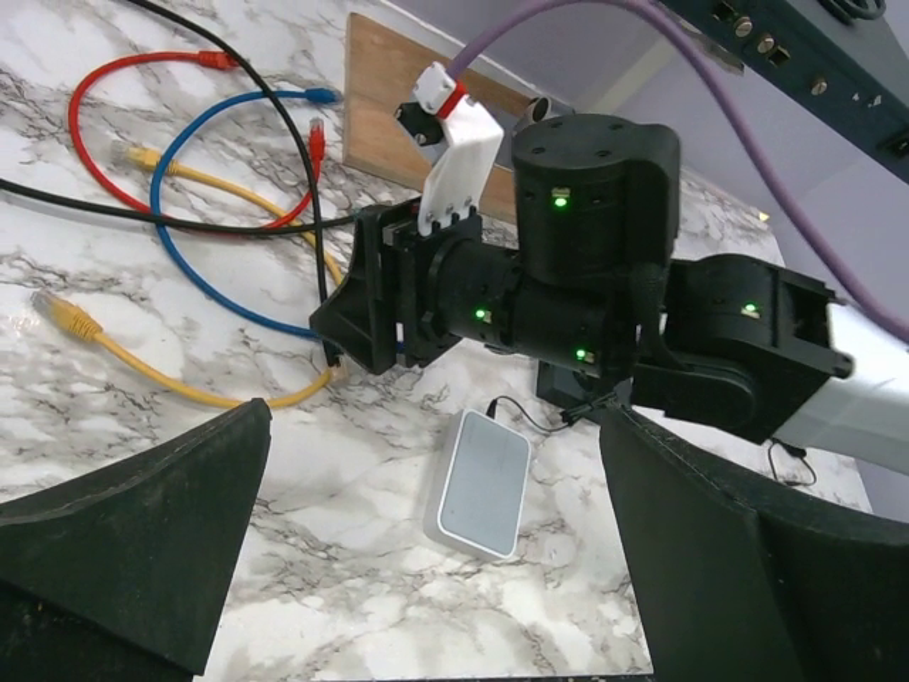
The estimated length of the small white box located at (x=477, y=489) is 11 cm.
